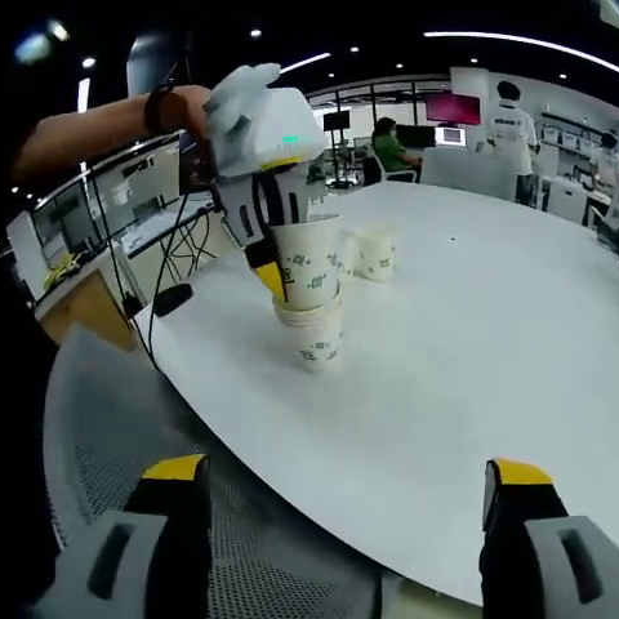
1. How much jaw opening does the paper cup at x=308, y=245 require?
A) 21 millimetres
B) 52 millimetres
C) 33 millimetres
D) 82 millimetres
B
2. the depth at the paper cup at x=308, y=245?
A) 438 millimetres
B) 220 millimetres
B
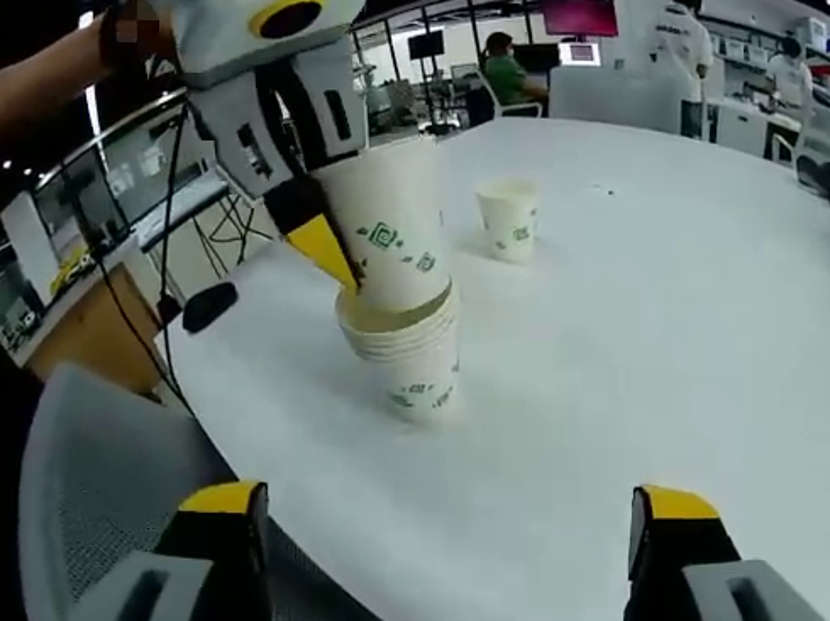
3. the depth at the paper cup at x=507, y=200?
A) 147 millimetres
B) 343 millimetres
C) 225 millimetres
B
